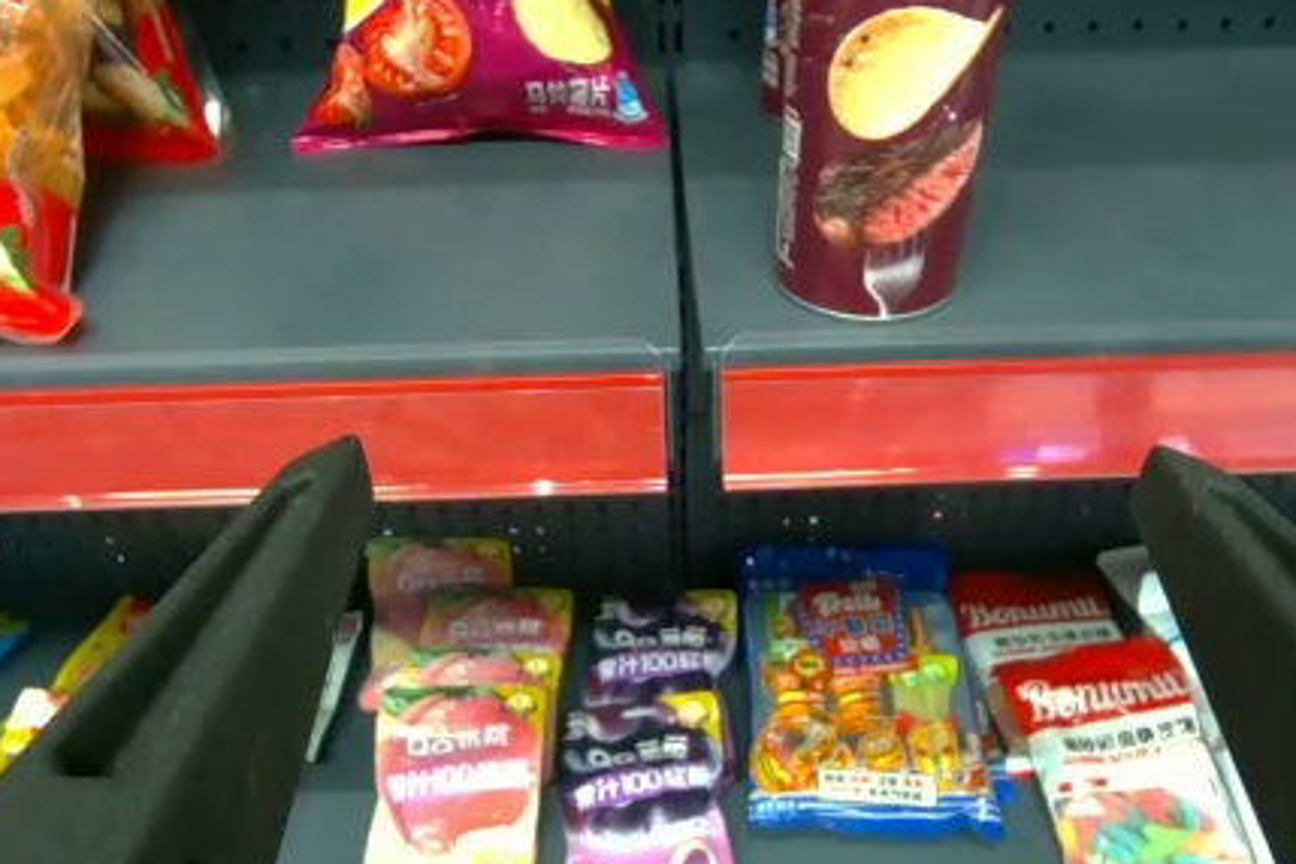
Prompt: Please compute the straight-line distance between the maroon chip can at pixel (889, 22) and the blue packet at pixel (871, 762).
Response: 47.4 cm.

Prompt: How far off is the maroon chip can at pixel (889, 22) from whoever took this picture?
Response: 28.0 cm.

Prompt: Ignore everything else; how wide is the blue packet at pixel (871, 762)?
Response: 15.2 cm.

